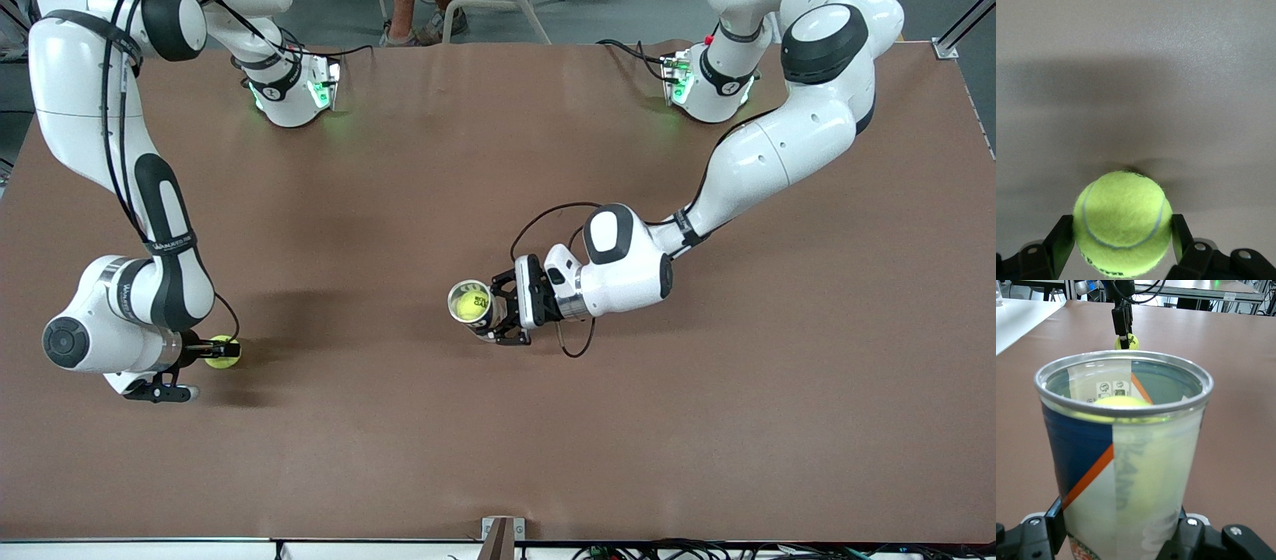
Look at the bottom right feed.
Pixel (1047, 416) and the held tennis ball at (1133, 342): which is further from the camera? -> The held tennis ball at (1133, 342).
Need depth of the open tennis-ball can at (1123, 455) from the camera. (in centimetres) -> That's 8.3 centimetres.
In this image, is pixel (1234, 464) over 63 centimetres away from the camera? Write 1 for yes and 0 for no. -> 0
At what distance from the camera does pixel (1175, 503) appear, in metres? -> Depth: 0.110 metres.
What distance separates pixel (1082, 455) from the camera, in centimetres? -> Somewhere near 8.6 centimetres.
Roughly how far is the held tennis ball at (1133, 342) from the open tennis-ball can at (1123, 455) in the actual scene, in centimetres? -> ~56.3 centimetres
